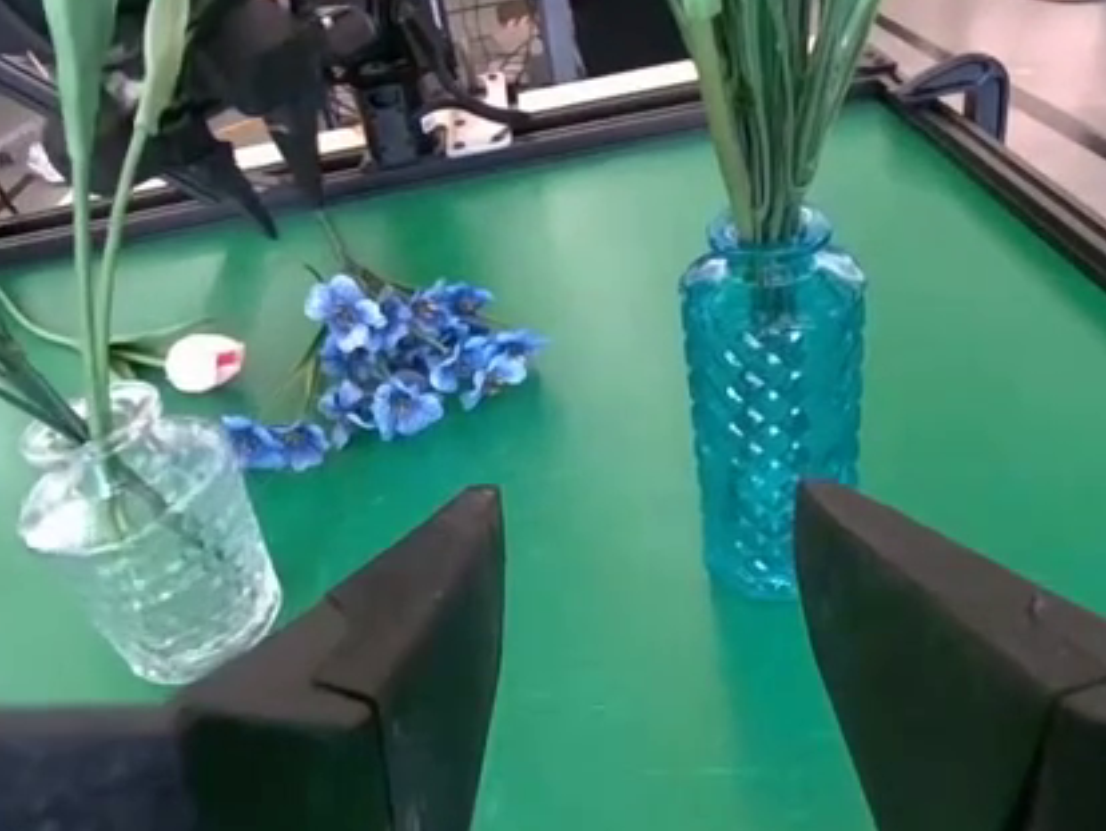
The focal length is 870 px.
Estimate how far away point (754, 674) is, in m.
0.286
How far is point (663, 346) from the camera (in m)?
0.456
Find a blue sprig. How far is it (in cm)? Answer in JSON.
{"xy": [386, 364], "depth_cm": 43.2}
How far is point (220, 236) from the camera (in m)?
0.685
